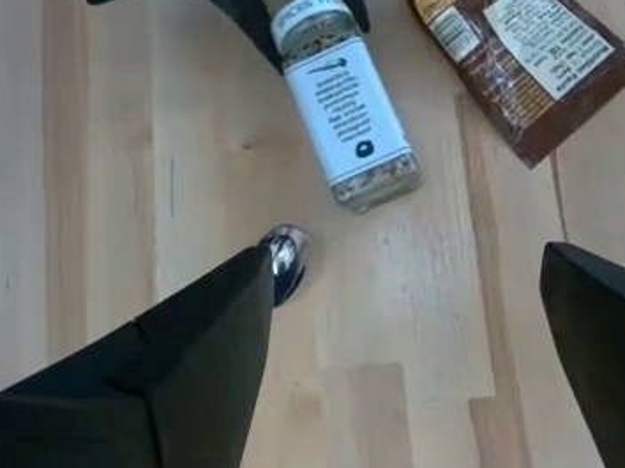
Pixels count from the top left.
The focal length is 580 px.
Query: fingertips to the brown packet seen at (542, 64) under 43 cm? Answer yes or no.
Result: Yes.
